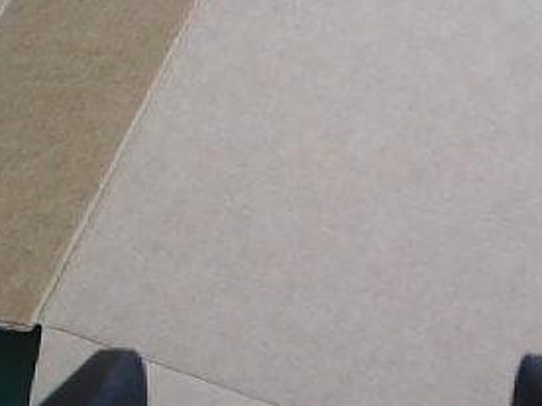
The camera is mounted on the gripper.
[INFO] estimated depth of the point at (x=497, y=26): 34.5 cm
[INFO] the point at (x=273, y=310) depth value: 29.2 cm
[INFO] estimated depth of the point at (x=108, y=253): 30.1 cm
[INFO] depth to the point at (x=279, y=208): 31.0 cm
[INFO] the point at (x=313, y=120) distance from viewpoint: 33.1 cm
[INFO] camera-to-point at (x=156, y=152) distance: 32.1 cm
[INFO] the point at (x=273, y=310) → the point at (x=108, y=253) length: 5.4 cm
